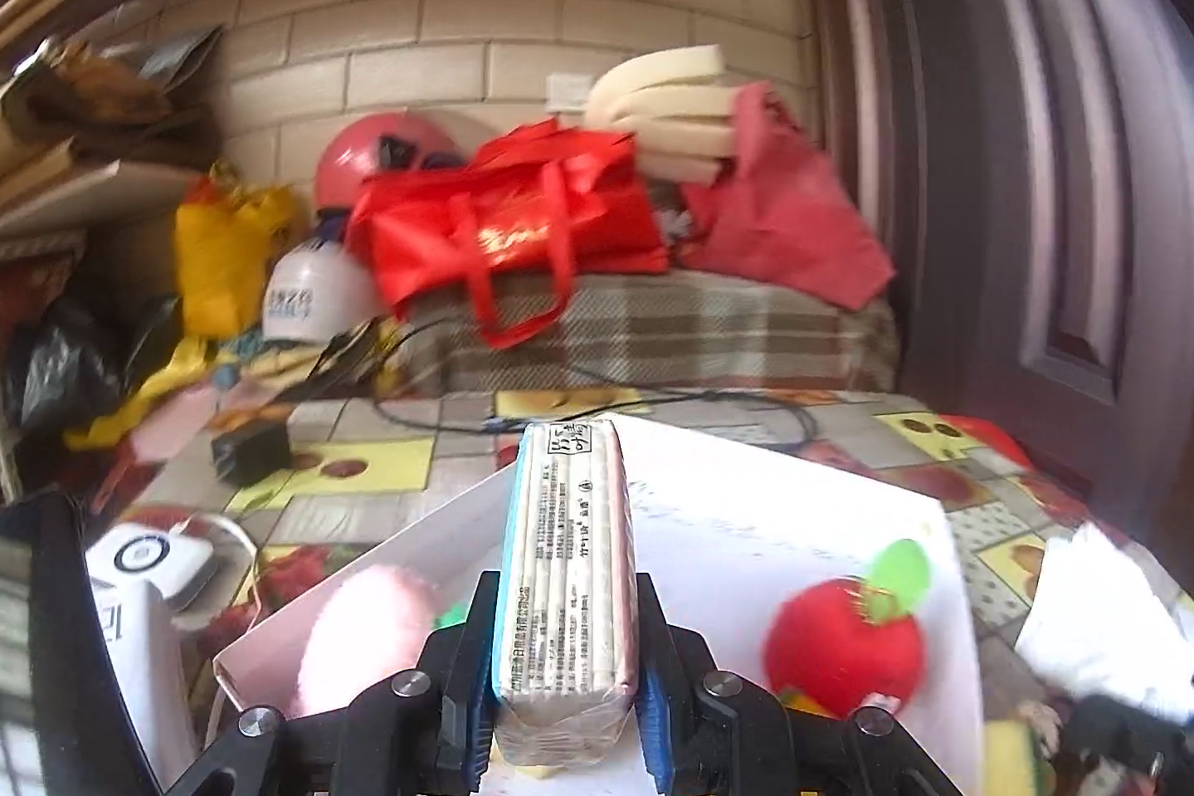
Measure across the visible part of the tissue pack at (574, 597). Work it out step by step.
Physical size ≈ 2.5 cm
Opposite edges: (498, 597), (635, 597)
Apparent size = 635 - 498 = 137 px
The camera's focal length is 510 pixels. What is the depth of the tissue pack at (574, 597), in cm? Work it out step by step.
Depth = focal length * physical size / apparent size = 510 * 2.5 / 137 = 9.3 cm
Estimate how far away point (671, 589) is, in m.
0.25
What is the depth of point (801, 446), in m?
0.44
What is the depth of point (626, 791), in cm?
14.8
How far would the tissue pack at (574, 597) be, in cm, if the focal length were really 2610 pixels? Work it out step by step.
Depth = focal length * physical size / apparent size = 2610 * 2.5 / 137 = 47.6 cm
